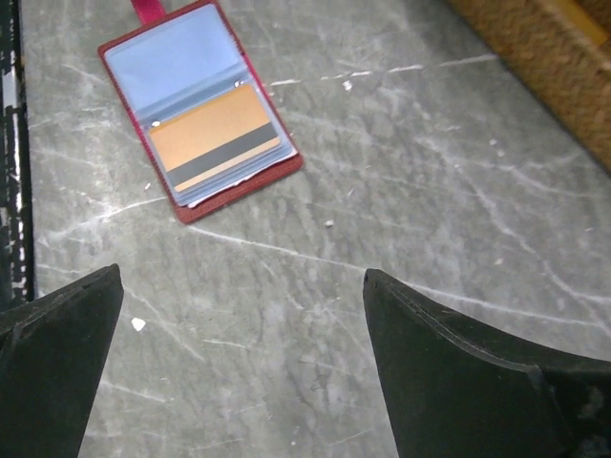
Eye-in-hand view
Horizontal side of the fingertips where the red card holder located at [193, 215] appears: left
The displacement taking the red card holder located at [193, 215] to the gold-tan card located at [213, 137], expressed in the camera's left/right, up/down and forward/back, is 0.015 meters to the right, 0.057 meters up and 0.000 meters back.
